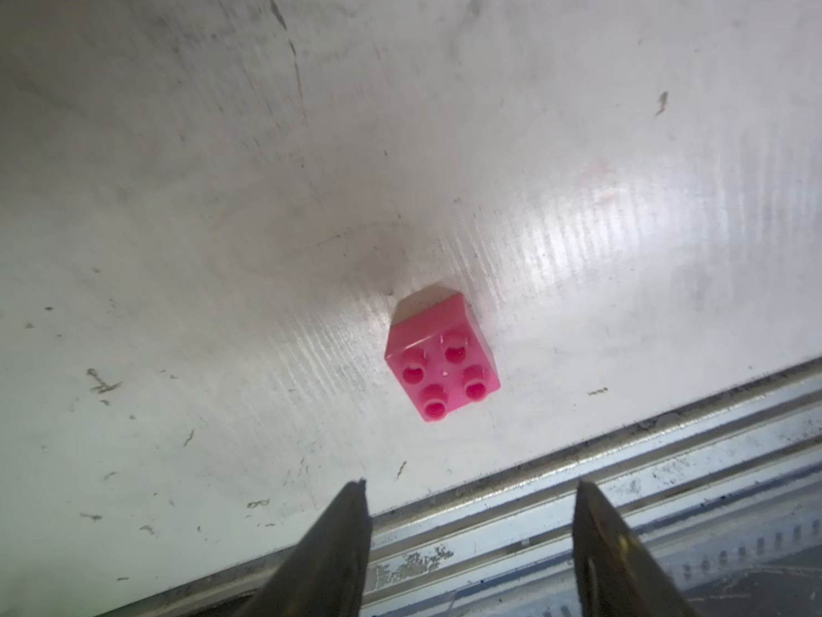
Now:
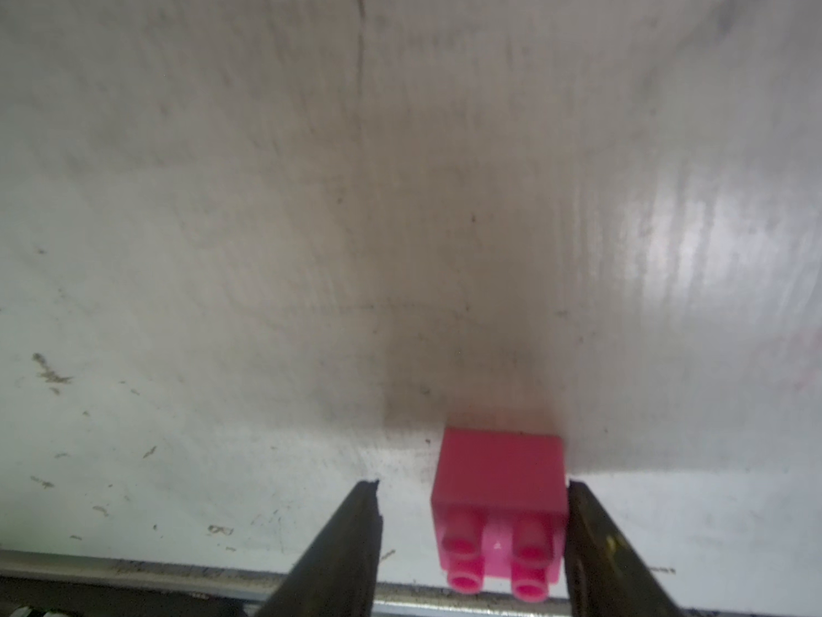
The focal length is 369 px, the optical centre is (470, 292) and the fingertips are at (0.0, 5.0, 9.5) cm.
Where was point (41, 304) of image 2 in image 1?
[94, 319]
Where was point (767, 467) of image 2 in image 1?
[621, 271]
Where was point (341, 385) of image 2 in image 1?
[330, 310]
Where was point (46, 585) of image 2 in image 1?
out of view
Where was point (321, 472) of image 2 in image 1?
[331, 400]
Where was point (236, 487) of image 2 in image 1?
[266, 446]
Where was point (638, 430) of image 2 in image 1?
[534, 272]
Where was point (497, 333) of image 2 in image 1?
[422, 228]
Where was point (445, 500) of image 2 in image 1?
[397, 351]
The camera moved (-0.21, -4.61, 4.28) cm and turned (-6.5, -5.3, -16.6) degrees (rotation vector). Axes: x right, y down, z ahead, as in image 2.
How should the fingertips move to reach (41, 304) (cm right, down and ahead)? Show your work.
Same point in image 1: (94, 319)
Lens distortion: small
Without the rotation = (94, 319) rotated by (6.5, 5.3, 16.6) degrees = (166, 181)
Shift in x = 166 - 41 = 125 px
Pixels from centre = 166 - 470 = -304 px
Depth = (focal length * move right - pixels from centre * move ahead) / shift = (369 * (-0.21) - (-304) * 4.28) / 125 = (-77.49 - (-1301.12)) / 125 = 1223.63 / 125 = 9.8 cm
Right of the camera = (x - centre x) * depth / focal length = (41 - 470) * 9.8 / 369 = -11.4 cm
Down from the camera = (y - centre y) * depth / focal length = (304 - 292) * 9.8 / 369 = 0.3 cm
From the fingertips = (right, down, depth) - fingertips = (-11.4, 0.3, 9.8) - (0.0, 5.0, 9.5) = (-11.4, -4.7, 0.3) cm
Would closing now pinch that exact spot? no
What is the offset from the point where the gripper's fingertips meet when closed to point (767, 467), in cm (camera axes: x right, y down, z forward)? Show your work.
Same point in image 1: (621, 271)
Lens distortion: small
Without the rotation = (621, 271) rotated by (6.5, 5.3, 16.6) degrees = (669, 279)
Shift in y = 279 - 467 = -188 px
Pixels from centre = 279 - 292 = -13 px
Depth = (focal length * move down - pixels from centre * move ahead) / shift = (369 * (-4.61) - (-13) * 4.28) / (-188) = (-1701.09 - (-55.64)) / (-188) = -1645.45 / (-188) = 8.8 cm
Right of the camera ≈ 7.2 cm
Down from the camera ≈ 3.9 cm
From the fingertips = (right, down, depth) - fingertips = (7.2, 3.9, 8.8) - (0.0, 5.0, 9.5) = (7.2, -1.1, -0.7) cm
Would closing now pinch that exact spot? no
